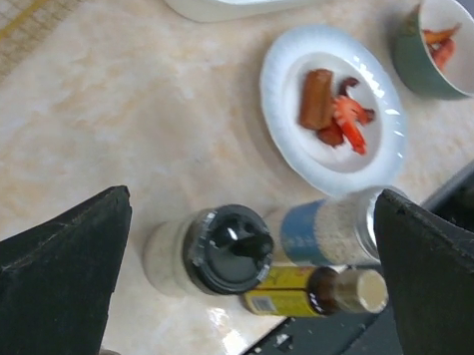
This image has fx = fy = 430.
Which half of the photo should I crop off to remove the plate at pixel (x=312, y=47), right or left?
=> Right.
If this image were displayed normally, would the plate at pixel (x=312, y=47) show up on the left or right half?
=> Right.
